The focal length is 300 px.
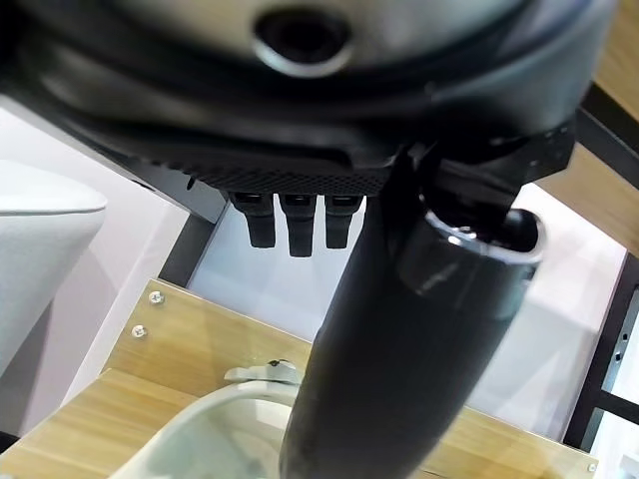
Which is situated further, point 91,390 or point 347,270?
point 91,390

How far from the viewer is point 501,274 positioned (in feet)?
0.18

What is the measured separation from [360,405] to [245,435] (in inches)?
5.98

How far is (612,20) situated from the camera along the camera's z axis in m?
0.17

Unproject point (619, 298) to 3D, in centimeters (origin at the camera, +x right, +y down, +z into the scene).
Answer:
(46.7, 7.6, 49.5)

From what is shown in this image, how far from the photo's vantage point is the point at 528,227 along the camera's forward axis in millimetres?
59

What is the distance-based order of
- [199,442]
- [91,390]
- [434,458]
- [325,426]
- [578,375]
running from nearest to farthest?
1. [325,426]
2. [199,442]
3. [91,390]
4. [434,458]
5. [578,375]

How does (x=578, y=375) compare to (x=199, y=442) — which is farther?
(x=578, y=375)

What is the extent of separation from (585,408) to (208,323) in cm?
56.0

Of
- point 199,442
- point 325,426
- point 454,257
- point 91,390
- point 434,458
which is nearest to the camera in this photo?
point 454,257

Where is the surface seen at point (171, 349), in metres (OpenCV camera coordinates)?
(-0.146, 0.087, 0.272)

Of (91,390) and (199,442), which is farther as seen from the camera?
(91,390)

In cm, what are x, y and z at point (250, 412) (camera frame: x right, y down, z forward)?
(-5.3, 10.2, 19.2)

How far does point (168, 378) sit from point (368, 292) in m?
0.28

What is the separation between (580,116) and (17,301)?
0.64 m

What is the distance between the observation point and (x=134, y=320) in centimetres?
26.8

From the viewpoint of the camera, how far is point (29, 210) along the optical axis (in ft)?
1.23

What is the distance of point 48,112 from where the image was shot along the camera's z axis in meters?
0.05

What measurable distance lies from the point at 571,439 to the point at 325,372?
585 millimetres

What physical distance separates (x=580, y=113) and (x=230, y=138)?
9.78 inches

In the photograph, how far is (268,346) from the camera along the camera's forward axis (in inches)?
11.45

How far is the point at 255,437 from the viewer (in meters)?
0.19

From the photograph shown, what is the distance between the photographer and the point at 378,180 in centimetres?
6.8
